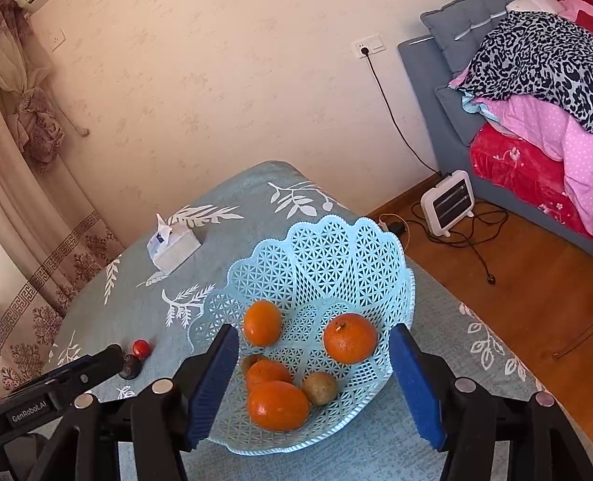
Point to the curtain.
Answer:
(9, 211)

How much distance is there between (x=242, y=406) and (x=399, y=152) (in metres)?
1.518

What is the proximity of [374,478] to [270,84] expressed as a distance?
4.411 ft

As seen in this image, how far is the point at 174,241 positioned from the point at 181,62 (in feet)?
3.194

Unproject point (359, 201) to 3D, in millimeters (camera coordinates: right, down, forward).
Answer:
(335, -210, 1511)

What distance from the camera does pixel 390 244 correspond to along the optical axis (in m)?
0.205

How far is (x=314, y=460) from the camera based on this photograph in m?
0.151

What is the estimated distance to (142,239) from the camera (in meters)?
0.676

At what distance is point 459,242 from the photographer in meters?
1.174

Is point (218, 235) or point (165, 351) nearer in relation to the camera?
point (165, 351)

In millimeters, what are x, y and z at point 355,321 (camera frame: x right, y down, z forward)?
(41, 57, 195)

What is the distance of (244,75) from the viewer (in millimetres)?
1114

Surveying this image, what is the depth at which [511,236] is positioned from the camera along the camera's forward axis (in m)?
1.032

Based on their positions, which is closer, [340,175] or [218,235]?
[218,235]

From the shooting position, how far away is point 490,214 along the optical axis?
1.193 metres

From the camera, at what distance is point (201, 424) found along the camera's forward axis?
0.242 feet

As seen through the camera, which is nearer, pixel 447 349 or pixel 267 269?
pixel 447 349

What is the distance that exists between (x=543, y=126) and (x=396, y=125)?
2.599 ft
